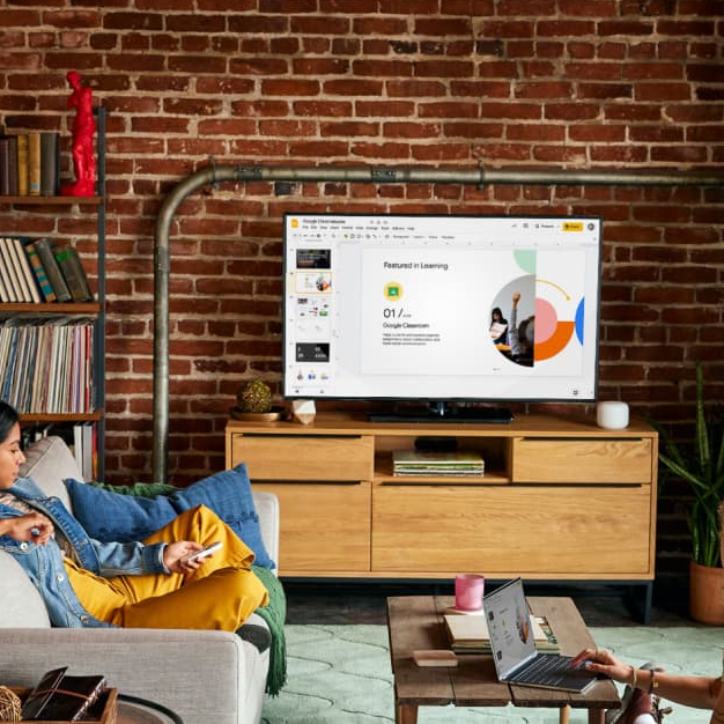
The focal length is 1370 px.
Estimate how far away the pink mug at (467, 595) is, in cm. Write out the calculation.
Edge pixels: (469, 573), (469, 613)
Actual size ≈ 10.2 cm
Apparent size = 613 − 573 = 40 px
Depth = focal length × actual size / apparent size = 1370 × 10.2 / 40 = 349.3 cm
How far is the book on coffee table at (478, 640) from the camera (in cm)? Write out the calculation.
Edge pixels: (446, 632), (550, 632)
Actual size ≈ 24.9 cm
Apparent size = 550 − 446 = 104 px
Depth = focal length × actual size / apparent size = 1370 × 24.9 / 104 = 328.0 cm
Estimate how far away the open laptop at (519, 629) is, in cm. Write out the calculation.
Edge pixels: (498, 587), (583, 692)
Actual size ≈ 30.6 cm
Apparent size = √((583 − 498)² + (692 − 587)²) = 135 px
Depth = focal length × actual size / apparent size = 1370 × 30.6 / 135 = 310.5 cm
